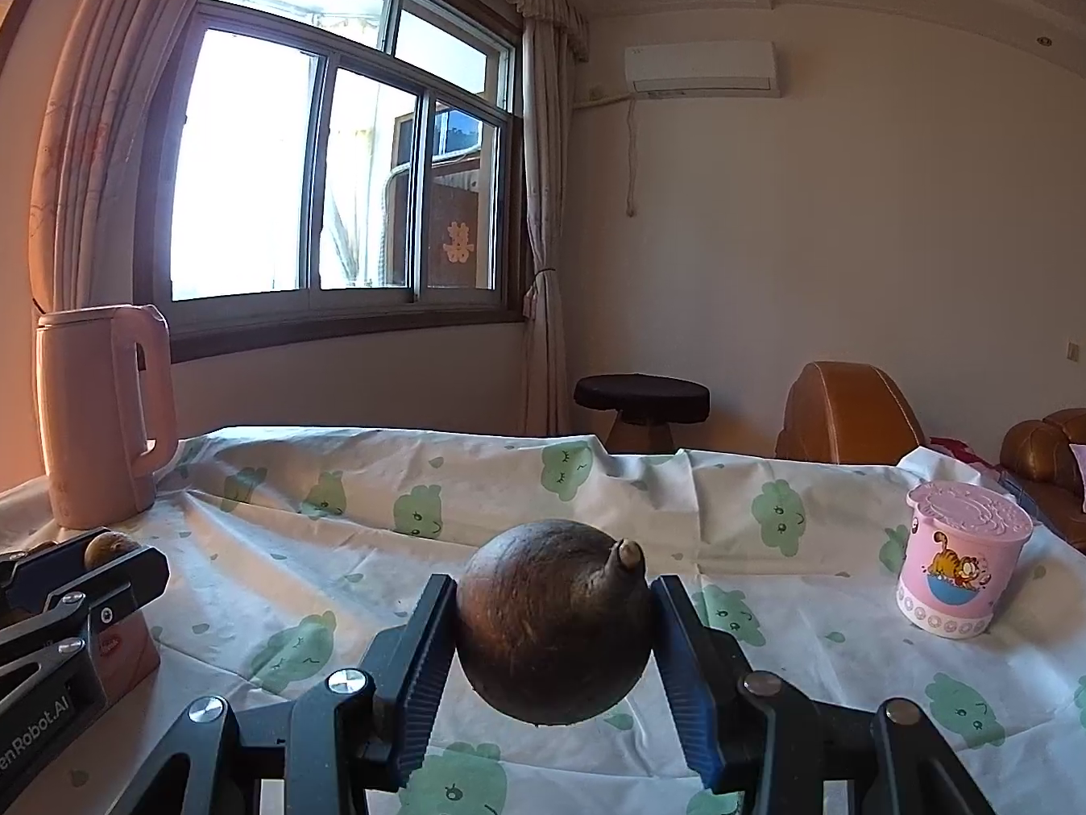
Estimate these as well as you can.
Q: How much is the width of the dark round fruit at (555, 599) (cm)?
A: 4.2 cm.
Q: Please report the distance between the lens and the black stool. In cm, please.
A: 195.6 cm.
Q: How far from the camera would you say the pink cartoon cup is (cm)?
A: 22.0 cm.
Q: Report the depth value at the dark round fruit at (555, 599). In cm, please.
A: 9.6 cm.
